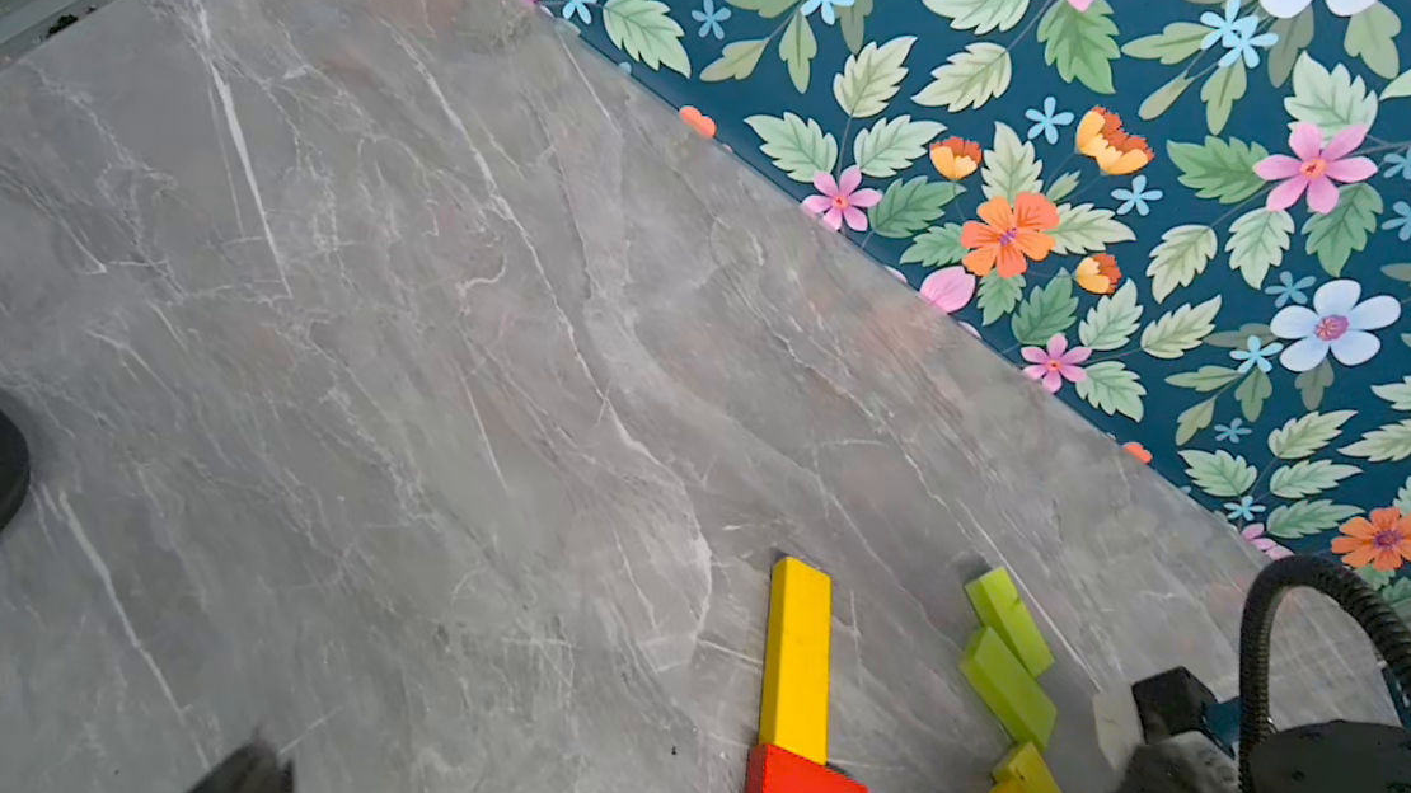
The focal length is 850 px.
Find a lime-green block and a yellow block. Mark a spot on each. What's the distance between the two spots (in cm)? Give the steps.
Lime-green block: pixel (1021, 707), depth: about 47.7 cm
Yellow block: pixel (801, 586), depth: about 43.5 cm
Difference across the image: about 14.8 cm
Depth difference = 47.7 - 43.5 = 4.2 cm
Straight-line distance = sqrt(difference across the image^2 + depth difference^2) = sqrt(14.8^2 + 4.2^2) = 15.4 cm
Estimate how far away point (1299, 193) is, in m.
0.603
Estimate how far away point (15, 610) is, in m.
0.268
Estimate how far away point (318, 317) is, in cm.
38.0
